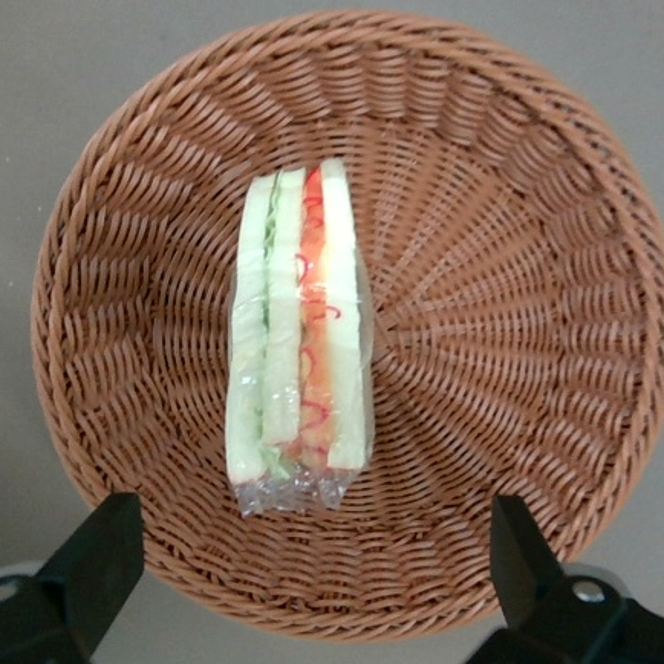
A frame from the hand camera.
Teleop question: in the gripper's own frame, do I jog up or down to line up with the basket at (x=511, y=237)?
up
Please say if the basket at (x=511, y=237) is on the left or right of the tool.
right
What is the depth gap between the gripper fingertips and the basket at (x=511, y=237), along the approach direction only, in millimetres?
~151mm
